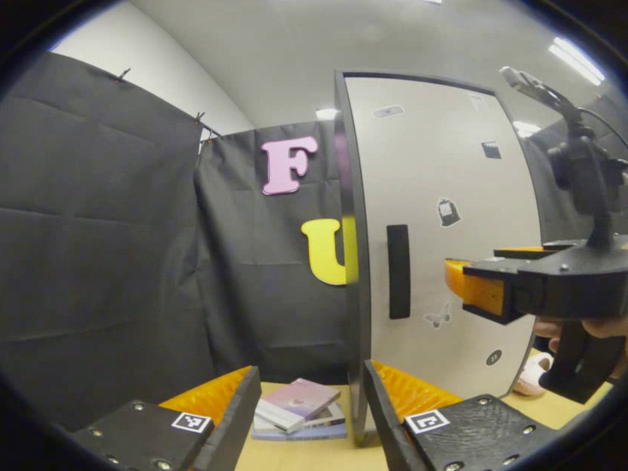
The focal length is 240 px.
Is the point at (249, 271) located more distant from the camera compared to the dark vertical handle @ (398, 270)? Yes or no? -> Yes.
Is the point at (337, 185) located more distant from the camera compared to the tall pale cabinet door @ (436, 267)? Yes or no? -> Yes.
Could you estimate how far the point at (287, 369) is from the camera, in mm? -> 924 mm.
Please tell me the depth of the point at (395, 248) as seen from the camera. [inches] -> 14.0 in.
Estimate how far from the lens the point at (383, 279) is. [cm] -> 35.8 cm.
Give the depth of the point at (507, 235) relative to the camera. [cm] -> 34.6 cm.
